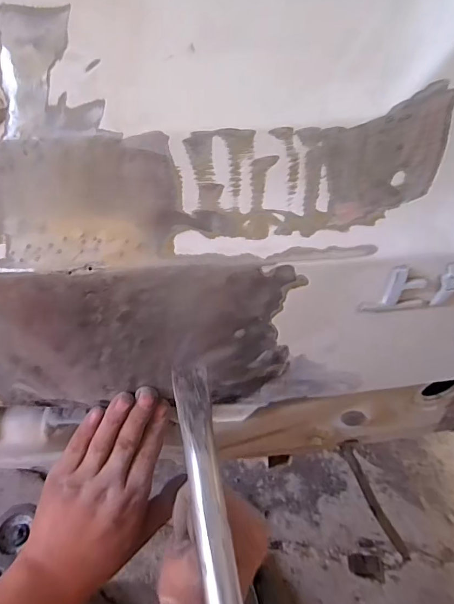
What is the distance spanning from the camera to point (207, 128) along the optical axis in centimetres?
20.8

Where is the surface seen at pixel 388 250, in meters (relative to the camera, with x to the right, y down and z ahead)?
(0.091, -0.033, 0.256)

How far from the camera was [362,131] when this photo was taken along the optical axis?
0.734 feet

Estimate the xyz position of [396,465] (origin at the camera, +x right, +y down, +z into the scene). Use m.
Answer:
(0.328, 0.318, 0.966)

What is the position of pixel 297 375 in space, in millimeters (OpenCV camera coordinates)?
(47, 50, 323)

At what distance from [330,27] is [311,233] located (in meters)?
0.11

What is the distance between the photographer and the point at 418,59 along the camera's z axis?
0.21 m

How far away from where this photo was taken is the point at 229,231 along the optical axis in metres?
0.24

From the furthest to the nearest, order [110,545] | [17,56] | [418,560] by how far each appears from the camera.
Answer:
1. [418,560]
2. [110,545]
3. [17,56]

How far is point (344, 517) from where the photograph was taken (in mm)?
887

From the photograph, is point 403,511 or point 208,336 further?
point 403,511

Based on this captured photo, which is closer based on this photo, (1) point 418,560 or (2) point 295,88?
(2) point 295,88

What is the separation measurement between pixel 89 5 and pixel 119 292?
6.20 inches

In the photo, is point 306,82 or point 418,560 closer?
point 306,82

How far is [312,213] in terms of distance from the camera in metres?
0.24

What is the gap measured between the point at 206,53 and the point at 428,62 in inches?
4.42

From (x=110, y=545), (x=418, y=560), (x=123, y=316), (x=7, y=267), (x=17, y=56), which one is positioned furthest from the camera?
(x=418, y=560)

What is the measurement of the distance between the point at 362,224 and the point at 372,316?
68mm

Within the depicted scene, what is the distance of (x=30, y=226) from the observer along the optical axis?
0.22m

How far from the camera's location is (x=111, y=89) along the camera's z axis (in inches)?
7.64

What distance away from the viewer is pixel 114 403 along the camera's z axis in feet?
1.01

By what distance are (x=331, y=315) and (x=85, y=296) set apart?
0.514 ft

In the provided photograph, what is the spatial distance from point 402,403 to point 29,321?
389 mm
